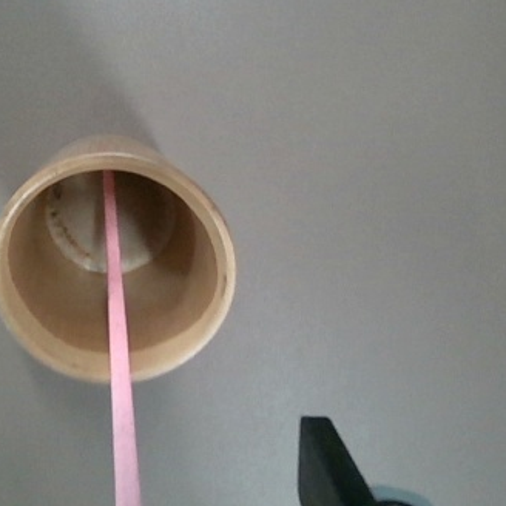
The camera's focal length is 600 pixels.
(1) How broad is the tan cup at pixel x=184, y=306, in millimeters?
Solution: Somewhere near 80 millimeters.
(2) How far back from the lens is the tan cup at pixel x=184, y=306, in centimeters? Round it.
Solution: Close to 23 centimeters.
